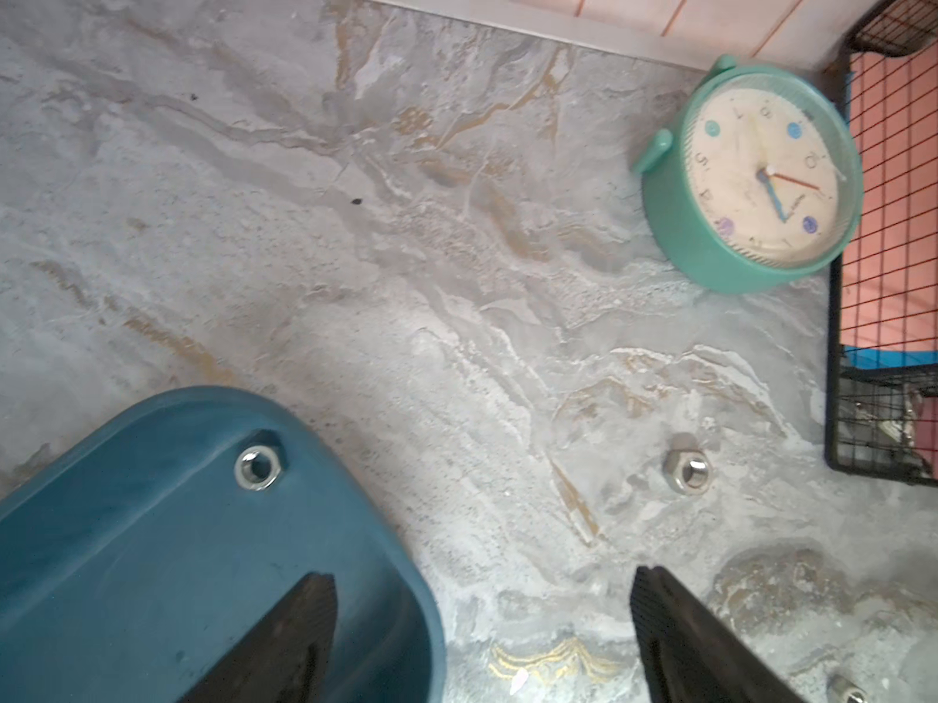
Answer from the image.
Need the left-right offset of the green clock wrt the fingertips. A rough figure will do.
Right: 6 inches
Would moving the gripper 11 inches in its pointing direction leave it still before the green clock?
Nope
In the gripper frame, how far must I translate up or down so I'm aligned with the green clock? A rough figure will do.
Up: 3 inches
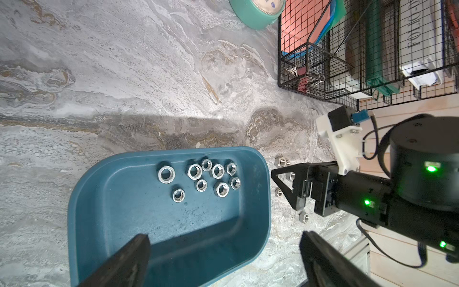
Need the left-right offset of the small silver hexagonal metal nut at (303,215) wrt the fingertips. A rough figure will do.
Right: 8 inches
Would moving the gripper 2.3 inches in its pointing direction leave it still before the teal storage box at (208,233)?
Yep
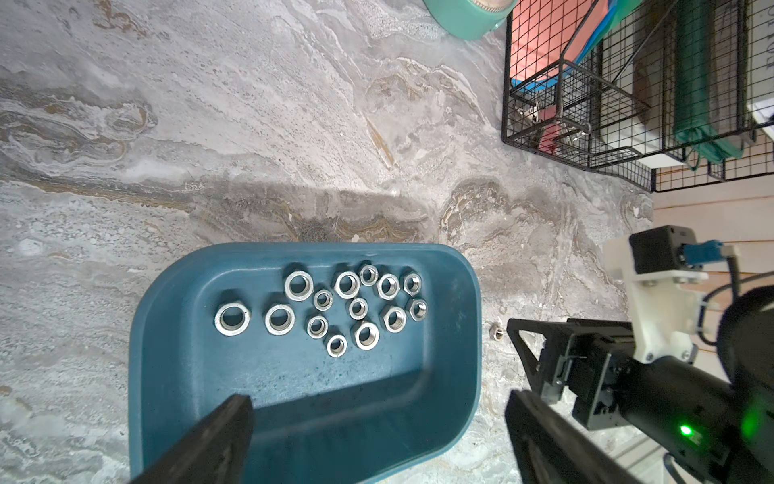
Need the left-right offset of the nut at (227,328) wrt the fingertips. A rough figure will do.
Left: 5 inches
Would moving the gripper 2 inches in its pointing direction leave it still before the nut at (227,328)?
Yep
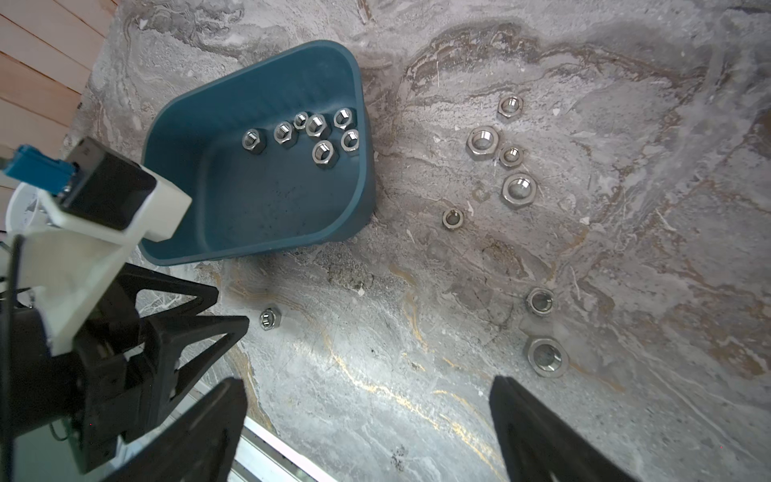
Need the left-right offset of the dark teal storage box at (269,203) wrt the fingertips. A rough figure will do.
Left: 4 inches
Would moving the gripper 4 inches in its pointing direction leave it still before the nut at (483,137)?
Yep
